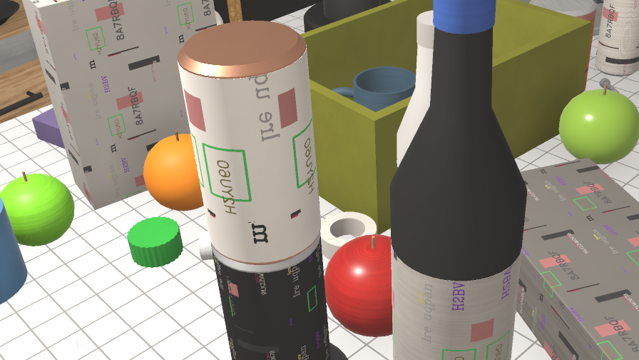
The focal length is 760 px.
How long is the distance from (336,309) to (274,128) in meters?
0.227

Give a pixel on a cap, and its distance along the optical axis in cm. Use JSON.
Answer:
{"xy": [155, 241], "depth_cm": 67.7}

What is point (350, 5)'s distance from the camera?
1.043 m

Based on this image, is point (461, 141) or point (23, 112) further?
point (23, 112)

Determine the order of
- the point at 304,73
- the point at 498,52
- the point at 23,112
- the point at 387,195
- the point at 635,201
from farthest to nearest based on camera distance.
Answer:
1. the point at 23,112
2. the point at 498,52
3. the point at 387,195
4. the point at 635,201
5. the point at 304,73

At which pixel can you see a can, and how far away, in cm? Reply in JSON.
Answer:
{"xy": [253, 138], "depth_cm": 37.7}

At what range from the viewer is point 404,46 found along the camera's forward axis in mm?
899

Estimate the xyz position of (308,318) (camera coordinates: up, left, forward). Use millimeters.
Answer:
(-84, 7, 459)

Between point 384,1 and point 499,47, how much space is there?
11.20 inches

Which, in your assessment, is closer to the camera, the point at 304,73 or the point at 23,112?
the point at 304,73

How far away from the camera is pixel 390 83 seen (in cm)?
81.6

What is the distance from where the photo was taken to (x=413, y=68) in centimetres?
92.5

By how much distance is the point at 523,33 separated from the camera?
2.777 ft

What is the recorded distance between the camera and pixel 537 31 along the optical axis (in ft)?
2.721

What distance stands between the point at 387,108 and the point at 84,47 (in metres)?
0.281

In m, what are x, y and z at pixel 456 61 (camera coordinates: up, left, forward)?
(0.058, -0.067, 0.370)

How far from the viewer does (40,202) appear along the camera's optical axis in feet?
2.250

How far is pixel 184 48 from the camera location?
1.250 ft

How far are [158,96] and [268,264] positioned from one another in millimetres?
372
